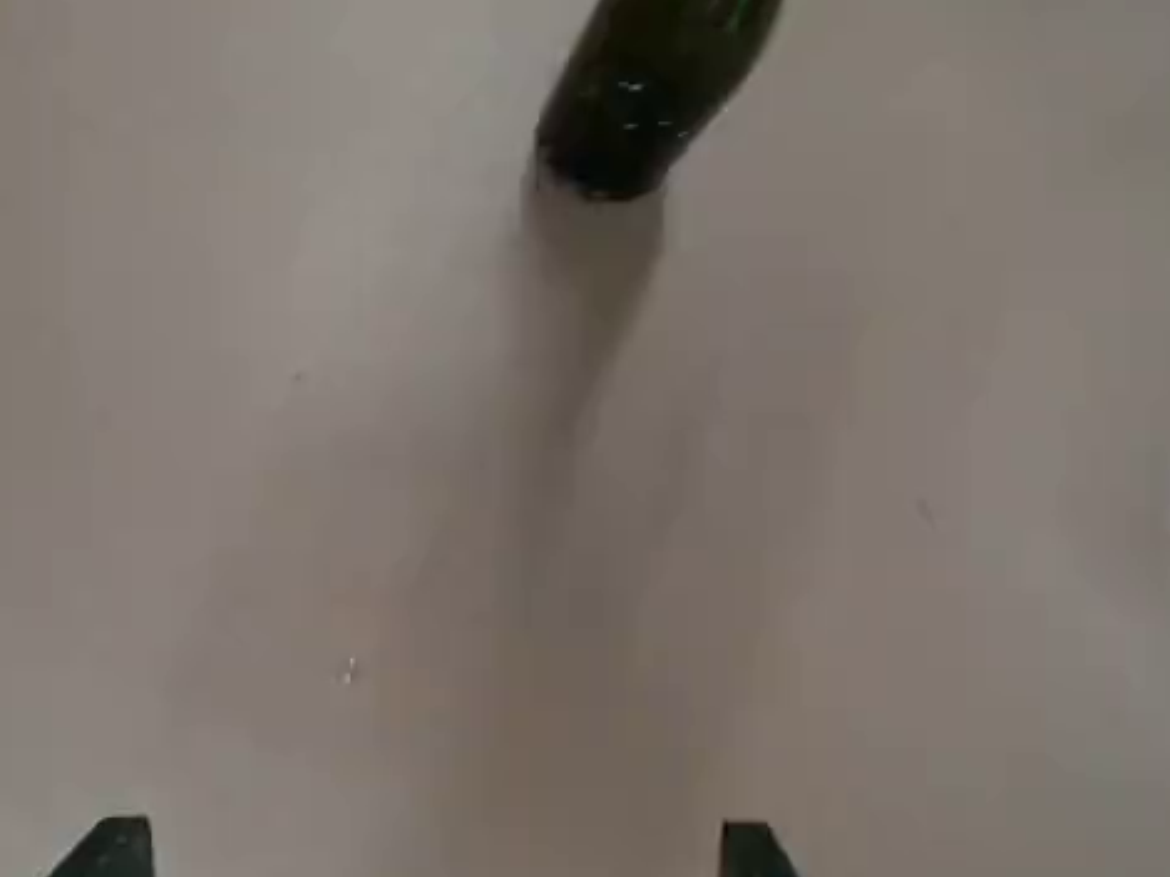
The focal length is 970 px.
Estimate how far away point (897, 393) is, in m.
0.62
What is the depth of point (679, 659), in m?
0.56
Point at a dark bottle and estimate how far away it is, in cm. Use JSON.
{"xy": [654, 65], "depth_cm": 47.0}
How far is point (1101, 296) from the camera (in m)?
0.67
